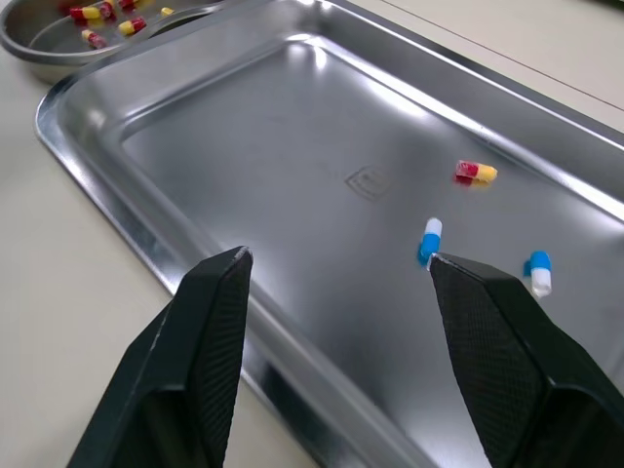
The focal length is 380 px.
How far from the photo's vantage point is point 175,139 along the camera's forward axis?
211 millimetres

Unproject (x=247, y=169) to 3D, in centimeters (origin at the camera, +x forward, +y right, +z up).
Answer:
(20.1, -3.6, 3.6)

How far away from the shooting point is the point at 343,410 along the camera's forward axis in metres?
0.131

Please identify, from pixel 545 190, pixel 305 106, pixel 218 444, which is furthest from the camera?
pixel 305 106

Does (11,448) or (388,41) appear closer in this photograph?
(11,448)

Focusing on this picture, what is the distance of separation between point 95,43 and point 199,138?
0.402 ft

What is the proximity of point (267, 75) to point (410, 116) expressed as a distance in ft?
0.319

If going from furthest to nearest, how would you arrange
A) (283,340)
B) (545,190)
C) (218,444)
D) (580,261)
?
1. (545,190)
2. (580,261)
3. (283,340)
4. (218,444)

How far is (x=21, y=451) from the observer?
4.94 inches

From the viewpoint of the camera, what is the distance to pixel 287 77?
0.248 meters

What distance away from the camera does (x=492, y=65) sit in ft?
0.880

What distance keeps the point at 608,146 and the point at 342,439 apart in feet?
0.615

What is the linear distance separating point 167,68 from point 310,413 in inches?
8.27

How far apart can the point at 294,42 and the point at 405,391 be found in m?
0.240

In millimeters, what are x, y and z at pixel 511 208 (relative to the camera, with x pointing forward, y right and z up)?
(192, 100, 15)

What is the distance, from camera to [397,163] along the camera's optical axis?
0.682ft

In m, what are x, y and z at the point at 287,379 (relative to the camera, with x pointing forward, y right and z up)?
(0.118, -0.009, -0.044)

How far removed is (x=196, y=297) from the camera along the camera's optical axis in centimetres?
7.2

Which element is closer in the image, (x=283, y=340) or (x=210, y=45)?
(x=283, y=340)

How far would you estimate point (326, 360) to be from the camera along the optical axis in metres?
0.144

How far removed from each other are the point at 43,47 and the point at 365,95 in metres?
0.220

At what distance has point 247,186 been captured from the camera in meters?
0.193
